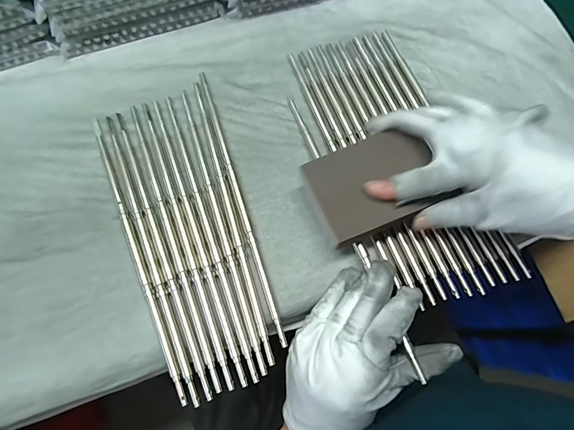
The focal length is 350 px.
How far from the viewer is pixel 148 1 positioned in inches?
13.19

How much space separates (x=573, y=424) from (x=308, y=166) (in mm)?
214

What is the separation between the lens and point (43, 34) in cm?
34.0

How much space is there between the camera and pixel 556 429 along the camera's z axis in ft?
0.61

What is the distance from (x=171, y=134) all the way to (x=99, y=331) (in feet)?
0.59

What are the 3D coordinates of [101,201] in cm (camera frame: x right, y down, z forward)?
(-16.4, -1.2, 30.4)

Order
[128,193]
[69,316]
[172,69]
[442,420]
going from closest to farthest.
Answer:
[442,420] < [69,316] < [128,193] < [172,69]

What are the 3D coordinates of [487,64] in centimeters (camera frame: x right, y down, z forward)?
(19.7, -14.9, 35.7)

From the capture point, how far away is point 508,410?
7.98 inches

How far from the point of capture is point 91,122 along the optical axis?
328 mm

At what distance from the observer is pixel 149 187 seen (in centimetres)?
30.8

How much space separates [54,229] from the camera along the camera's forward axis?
29.4cm

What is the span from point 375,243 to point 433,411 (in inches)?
4.84

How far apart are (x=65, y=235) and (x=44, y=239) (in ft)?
0.06

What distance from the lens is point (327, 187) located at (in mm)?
267

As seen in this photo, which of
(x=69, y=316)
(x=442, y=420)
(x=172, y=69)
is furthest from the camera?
(x=172, y=69)

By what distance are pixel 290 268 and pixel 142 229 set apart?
12.9 cm

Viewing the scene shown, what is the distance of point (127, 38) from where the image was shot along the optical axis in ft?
1.18

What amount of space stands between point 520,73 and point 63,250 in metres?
0.45

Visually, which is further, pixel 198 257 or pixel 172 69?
pixel 172 69

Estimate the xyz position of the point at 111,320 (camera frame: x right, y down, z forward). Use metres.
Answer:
(-0.140, 0.083, 0.274)

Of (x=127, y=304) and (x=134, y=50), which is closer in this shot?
(x=127, y=304)
